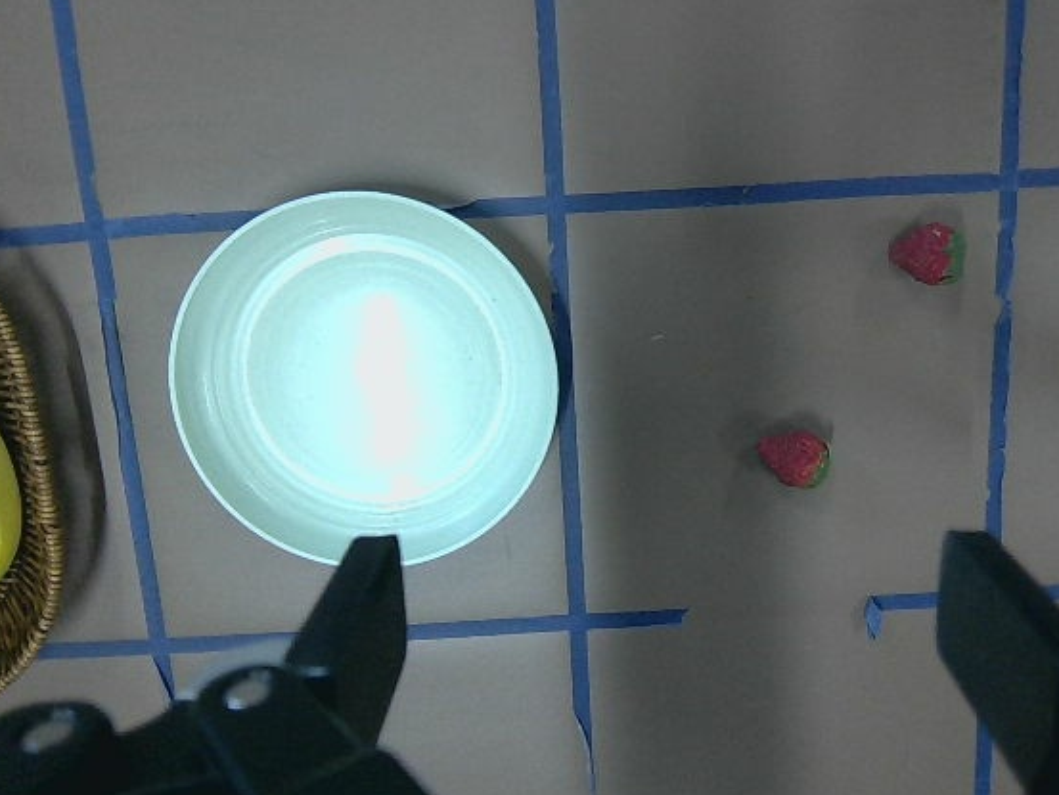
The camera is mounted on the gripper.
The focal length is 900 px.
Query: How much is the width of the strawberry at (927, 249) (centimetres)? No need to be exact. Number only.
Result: 4
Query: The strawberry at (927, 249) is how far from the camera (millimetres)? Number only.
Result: 449
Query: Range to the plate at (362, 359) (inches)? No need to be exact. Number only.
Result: 19
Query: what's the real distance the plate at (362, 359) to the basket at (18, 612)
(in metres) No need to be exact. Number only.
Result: 0.23
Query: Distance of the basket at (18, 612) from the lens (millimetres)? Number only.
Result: 477
